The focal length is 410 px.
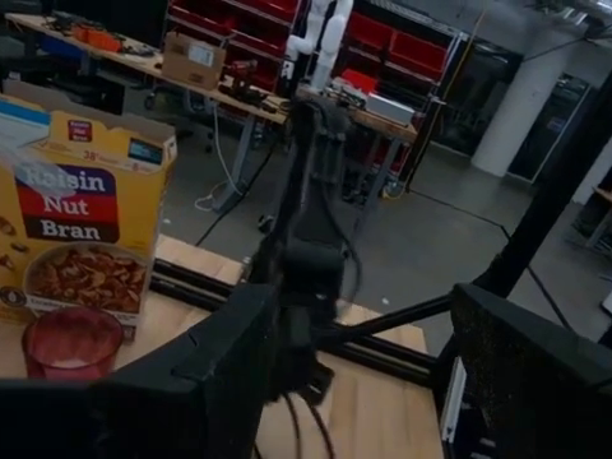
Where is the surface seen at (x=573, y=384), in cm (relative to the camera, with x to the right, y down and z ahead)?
(4.0, 2.3, 5.9)

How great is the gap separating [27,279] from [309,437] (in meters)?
0.45

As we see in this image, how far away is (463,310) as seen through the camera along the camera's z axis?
0.10 metres

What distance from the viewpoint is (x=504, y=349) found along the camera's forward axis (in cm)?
7.8

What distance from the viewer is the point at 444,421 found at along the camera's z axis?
0.69 meters

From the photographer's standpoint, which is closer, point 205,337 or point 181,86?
point 205,337

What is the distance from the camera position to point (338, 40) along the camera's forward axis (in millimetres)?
2379

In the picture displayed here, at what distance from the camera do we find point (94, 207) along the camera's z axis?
1.726 feet

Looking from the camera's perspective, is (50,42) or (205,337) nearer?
(205,337)

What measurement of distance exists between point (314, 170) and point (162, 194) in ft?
0.64

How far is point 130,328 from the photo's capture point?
0.63m

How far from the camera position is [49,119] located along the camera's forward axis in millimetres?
475

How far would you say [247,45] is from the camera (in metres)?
3.62

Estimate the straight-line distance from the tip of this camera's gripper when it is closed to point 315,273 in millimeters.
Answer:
340

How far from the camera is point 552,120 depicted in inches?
216.13

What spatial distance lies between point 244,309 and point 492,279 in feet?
2.15

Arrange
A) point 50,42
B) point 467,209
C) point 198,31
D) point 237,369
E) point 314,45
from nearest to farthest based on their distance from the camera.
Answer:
1. point 237,369
2. point 314,45
3. point 50,42
4. point 198,31
5. point 467,209

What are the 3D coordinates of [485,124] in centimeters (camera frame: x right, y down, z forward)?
(252.0, -148.0, 563.6)

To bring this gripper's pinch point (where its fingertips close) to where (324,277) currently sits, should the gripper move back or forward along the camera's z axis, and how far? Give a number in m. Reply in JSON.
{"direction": "forward", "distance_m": 0.342}

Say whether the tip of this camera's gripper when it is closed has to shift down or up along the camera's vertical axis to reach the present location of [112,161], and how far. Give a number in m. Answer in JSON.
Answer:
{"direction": "up", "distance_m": 0.100}

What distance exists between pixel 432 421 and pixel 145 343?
496 mm

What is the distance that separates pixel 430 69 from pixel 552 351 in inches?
167.31

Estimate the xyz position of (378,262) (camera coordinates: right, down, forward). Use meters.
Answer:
(0.544, 0.244, 3.073)

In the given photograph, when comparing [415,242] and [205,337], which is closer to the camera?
[205,337]

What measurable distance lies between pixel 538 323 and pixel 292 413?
607mm

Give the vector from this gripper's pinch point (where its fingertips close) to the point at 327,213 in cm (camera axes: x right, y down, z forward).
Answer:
(0.7, -3.8, 36.3)

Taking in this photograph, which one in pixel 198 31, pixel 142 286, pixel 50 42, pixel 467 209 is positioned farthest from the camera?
pixel 467 209
